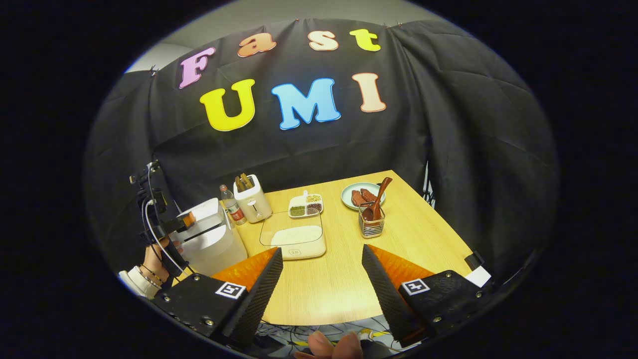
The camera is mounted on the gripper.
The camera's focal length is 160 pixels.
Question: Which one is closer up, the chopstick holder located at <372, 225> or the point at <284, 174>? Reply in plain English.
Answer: Between the point at <284, 174> and the chopstick holder located at <372, 225>, the nearer to the camera turns out to be the chopstick holder located at <372, 225>.

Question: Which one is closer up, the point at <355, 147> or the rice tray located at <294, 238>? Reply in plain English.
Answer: Between the rice tray located at <294, 238> and the point at <355, 147>, the nearer to the camera turns out to be the rice tray located at <294, 238>.

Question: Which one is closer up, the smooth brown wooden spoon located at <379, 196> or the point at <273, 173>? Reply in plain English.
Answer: Between the point at <273, 173> and the smooth brown wooden spoon located at <379, 196>, the nearer to the camera turns out to be the smooth brown wooden spoon located at <379, 196>.

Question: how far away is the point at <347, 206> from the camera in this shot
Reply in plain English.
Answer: The depth of the point at <347, 206> is 66.3 centimeters.

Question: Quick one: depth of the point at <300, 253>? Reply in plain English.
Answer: In this image, the depth of the point at <300, 253> is roughly 45.8 centimeters.

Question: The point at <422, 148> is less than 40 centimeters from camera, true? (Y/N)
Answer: N

